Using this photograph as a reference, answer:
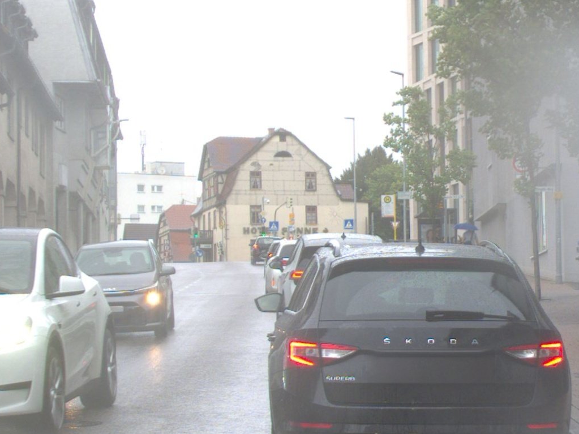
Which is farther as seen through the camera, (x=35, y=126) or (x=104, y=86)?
(x=104, y=86)

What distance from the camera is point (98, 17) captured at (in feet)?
245

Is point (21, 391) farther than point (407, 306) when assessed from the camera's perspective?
Yes

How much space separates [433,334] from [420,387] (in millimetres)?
297

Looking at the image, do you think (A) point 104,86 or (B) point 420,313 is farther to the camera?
(A) point 104,86

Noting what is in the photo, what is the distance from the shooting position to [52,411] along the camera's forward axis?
14340 millimetres

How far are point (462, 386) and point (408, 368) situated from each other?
0.31 meters

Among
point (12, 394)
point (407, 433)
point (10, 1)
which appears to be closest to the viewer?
point (407, 433)

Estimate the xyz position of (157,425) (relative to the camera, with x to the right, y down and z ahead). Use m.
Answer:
(-1.00, 1.56, 14.65)

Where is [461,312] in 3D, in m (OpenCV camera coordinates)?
(0.93, 0.51, 10.49)

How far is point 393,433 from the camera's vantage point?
10.3 meters

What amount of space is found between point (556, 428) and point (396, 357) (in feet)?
3.12

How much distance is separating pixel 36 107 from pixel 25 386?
50.0 meters

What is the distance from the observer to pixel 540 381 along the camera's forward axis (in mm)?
10459

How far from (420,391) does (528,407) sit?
59cm

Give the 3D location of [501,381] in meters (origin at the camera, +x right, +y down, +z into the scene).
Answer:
(1.13, 0.87, 10.28)

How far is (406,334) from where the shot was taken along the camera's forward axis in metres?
10.4

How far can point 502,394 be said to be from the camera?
10382 millimetres

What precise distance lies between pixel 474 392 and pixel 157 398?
300 inches

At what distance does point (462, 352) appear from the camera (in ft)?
34.2

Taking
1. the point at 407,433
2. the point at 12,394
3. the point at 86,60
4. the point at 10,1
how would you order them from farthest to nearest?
the point at 86,60, the point at 10,1, the point at 12,394, the point at 407,433

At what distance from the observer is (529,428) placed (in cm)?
1040

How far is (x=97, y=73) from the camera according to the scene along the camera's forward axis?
2934 inches
